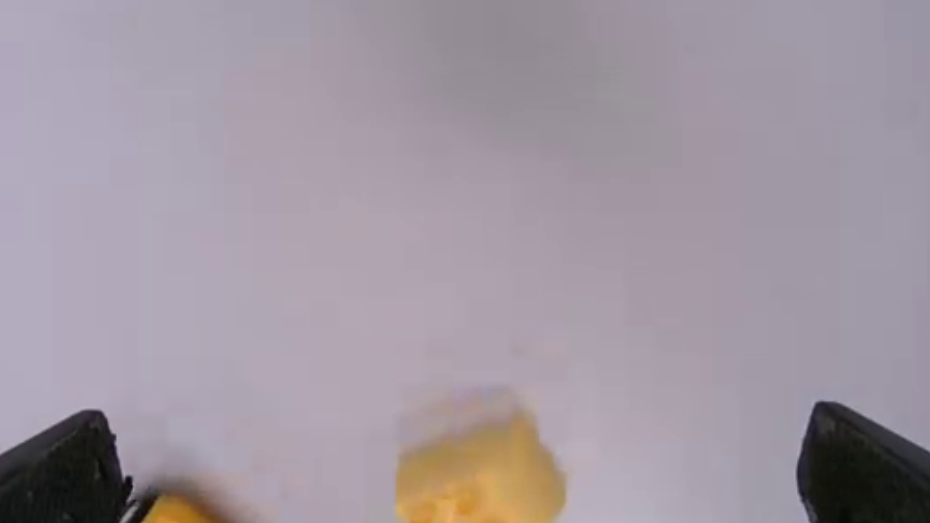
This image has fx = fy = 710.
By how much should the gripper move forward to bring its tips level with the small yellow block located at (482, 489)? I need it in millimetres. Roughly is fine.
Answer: 81
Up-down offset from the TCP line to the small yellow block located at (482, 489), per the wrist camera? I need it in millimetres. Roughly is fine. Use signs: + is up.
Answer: -100
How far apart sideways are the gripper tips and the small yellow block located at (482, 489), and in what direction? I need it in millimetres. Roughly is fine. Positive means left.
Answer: -7
